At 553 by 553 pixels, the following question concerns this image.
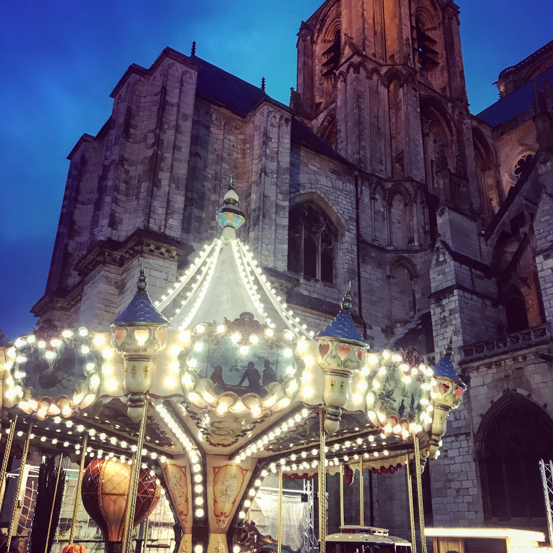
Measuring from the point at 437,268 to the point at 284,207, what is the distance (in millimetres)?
4752

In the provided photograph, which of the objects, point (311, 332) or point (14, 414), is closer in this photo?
point (14, 414)

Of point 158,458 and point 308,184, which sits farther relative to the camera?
point 308,184

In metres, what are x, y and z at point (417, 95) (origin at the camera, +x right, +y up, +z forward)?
(5.82, 7.49, 22.78)

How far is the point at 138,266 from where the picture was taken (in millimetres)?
12891

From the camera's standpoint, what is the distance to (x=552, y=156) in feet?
50.4

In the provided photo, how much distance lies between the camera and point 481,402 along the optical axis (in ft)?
44.4

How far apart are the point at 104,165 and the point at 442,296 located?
10.2 meters

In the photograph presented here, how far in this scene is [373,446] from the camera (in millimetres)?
8328

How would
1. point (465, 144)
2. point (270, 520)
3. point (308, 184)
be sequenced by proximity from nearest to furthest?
point (270, 520), point (308, 184), point (465, 144)

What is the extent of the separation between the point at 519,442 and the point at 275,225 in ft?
26.6

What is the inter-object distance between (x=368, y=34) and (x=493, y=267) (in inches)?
480

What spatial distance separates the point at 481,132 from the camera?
2641 cm

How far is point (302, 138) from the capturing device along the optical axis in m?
19.7

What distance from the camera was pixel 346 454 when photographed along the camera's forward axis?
29.0 feet

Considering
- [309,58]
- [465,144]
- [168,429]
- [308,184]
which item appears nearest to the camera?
[168,429]

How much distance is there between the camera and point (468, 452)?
13312 mm

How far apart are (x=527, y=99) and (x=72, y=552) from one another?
97.9 feet

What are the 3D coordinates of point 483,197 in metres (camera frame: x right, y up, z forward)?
(9.57, 3.66, 25.52)

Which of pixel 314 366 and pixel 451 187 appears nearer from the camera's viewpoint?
pixel 314 366

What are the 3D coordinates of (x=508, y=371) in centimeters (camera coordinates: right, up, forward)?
(557, -228, 1324)

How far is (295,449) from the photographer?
8078 millimetres

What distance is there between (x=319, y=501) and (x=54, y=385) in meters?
2.78
